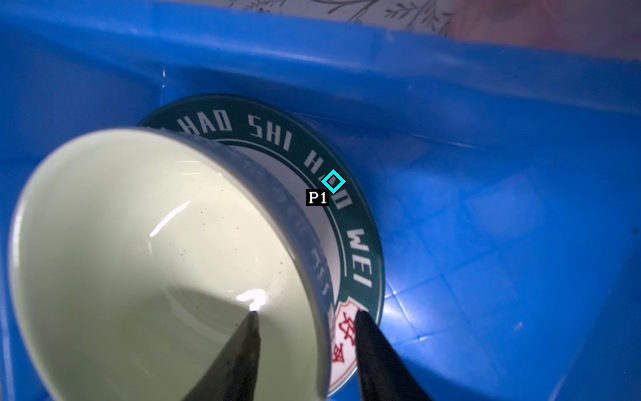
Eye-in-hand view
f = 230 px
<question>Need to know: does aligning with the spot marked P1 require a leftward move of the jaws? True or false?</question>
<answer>false</answer>
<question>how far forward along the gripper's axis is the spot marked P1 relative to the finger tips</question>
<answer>5.1 cm</answer>
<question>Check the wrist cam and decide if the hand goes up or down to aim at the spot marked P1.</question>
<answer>up</answer>
